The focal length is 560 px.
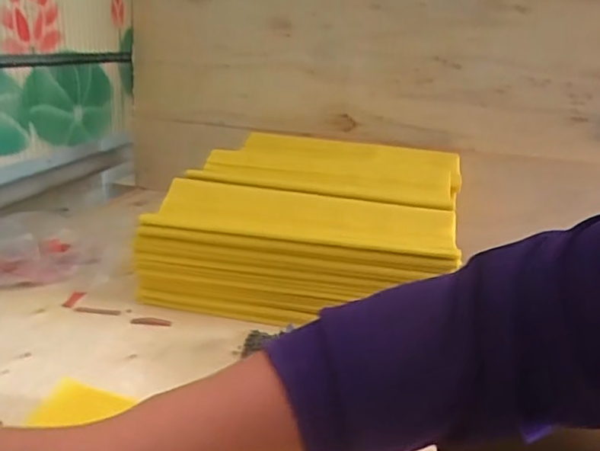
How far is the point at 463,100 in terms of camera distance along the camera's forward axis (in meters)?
0.988

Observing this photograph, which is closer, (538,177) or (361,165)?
(361,165)

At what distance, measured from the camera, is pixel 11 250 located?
706mm

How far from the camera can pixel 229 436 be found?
29.3 cm

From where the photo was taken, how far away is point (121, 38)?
1.075m

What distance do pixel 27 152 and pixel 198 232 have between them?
36.4cm

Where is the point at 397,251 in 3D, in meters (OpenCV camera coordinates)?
(0.105, 0.028, 0.604)

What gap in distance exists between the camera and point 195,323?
2.177ft

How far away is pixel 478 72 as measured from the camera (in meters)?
0.981

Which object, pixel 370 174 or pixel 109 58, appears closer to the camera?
pixel 370 174

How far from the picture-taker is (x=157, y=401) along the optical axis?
12.41 inches

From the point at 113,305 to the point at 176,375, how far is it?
0.173 meters

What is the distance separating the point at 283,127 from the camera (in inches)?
44.99

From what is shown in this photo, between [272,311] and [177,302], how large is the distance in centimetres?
11.9

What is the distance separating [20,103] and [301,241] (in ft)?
1.649

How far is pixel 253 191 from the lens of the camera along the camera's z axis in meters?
0.733

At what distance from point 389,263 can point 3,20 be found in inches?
24.93

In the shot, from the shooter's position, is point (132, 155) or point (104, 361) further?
point (132, 155)

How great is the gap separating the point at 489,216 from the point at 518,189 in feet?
0.232

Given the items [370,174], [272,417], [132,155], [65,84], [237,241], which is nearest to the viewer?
[272,417]

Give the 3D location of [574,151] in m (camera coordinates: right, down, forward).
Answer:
(0.495, -0.132, 1.006)

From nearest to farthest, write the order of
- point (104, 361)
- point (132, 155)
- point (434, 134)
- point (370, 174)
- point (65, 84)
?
point (104, 361), point (370, 174), point (65, 84), point (434, 134), point (132, 155)

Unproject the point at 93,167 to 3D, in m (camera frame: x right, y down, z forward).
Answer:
(-0.424, -0.119, 1.144)
